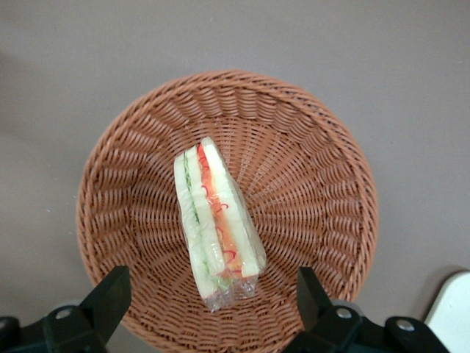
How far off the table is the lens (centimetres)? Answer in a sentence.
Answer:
The camera is at 32.3 centimeters.
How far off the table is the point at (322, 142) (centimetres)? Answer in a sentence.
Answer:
Its height is 4.3 centimeters.
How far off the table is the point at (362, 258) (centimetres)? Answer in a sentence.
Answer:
Its height is 6.1 centimeters.
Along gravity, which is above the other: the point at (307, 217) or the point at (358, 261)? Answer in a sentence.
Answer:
It's the point at (358, 261).
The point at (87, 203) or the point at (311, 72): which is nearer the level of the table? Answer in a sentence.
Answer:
The point at (311, 72) is lower.
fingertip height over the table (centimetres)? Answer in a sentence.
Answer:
The drop is 16.6 centimeters.
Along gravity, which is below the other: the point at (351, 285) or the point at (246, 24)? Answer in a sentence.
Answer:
It's the point at (246, 24).
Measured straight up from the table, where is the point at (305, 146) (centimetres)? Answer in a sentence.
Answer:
Its height is 1.9 centimeters.
